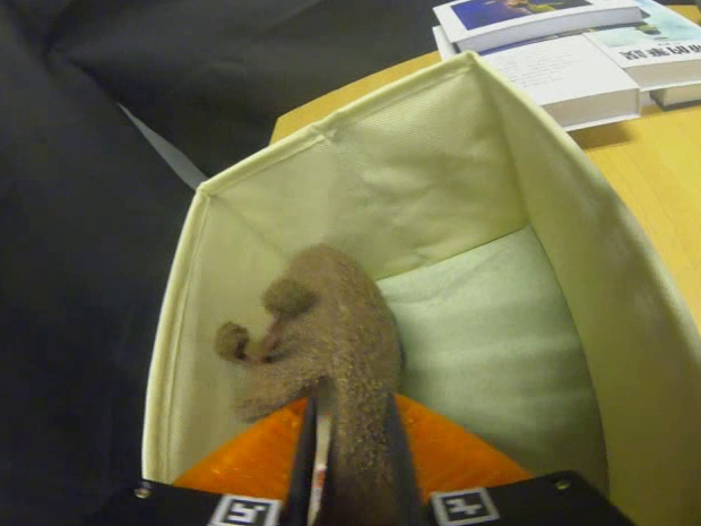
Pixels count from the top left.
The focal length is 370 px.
- Taking depth into account, what's the distance between the fuzzy brown shoe seen at column 331, row 334 and the open cream fabric storage box seen at column 631, row 289?
- 0.113m
- From where this photo was taken, how far away is the spot at pixel column 96, row 332?
- 0.558m
- how far away is the fuzzy brown shoe seen at column 331, row 334 from the camera in this shot
- 0.150m
- Kindly provide the distance between the spot at pixel column 282, row 151 and the spot at pixel column 123, row 316.
- 0.614m
- camera distance: the spot at pixel column 602, row 286 less than the spot at pixel column 510, row 468? Return a boolean.
- False
- Report the depth value at the spot at pixel column 433, row 72.
- 0.152m
- Estimate how far from the lens the open cream fabric storage box seen at column 631, row 289 is.
- 0.085m
